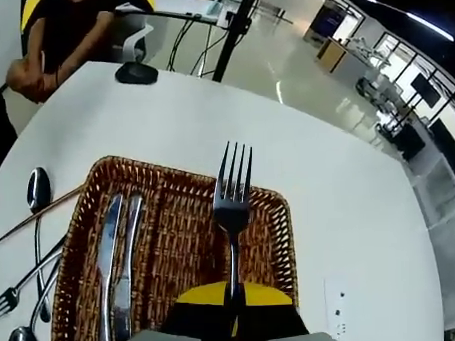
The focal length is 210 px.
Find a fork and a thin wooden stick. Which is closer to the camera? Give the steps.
Fork: at (230, 200), depth ≈ 14.2 cm
Thin wooden stick: at (76, 190), depth ≈ 23.0 cm
Depths: 14.2 < 23.0
Closer: fork
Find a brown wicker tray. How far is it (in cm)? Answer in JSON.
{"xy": [181, 254], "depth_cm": 23.9}
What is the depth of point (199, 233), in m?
0.261
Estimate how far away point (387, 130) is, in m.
3.334
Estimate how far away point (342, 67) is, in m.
3.675
